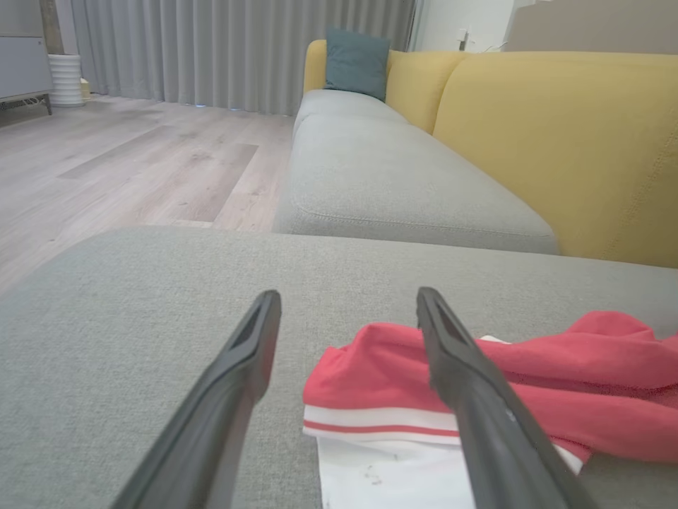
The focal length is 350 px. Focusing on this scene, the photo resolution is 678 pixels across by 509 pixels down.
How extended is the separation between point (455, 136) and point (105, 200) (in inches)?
53.21

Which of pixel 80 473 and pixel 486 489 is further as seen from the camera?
pixel 80 473

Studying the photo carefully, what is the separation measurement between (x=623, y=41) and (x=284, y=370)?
1308mm

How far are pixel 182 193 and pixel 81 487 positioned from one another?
144.3 cm

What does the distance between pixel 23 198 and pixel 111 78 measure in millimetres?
2700

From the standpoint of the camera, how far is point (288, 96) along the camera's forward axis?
11.426 feet

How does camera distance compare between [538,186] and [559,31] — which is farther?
[559,31]

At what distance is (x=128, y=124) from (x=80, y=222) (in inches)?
63.37

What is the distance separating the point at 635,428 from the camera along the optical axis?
0.18 m

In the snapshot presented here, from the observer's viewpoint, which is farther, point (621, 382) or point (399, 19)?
point (399, 19)

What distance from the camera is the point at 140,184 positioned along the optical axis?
4.910 feet

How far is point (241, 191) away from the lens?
5.127 ft

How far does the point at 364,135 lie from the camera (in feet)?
3.54

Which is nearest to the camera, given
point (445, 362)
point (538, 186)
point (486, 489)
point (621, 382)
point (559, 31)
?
point (486, 489)

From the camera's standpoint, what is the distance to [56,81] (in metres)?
2.52

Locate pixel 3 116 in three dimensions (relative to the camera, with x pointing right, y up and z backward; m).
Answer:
(-2.208, 0.912, -2.239)

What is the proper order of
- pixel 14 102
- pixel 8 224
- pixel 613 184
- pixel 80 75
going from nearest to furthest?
pixel 613 184, pixel 8 224, pixel 14 102, pixel 80 75

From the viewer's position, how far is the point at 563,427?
0.18m

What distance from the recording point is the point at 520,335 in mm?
290

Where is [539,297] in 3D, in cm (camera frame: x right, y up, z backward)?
(21.0, -4.5, -35.1)

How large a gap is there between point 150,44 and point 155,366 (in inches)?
154.05

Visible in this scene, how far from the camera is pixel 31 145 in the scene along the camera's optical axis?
5.816 feet

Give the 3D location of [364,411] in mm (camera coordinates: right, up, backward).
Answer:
(15, -90, -192)
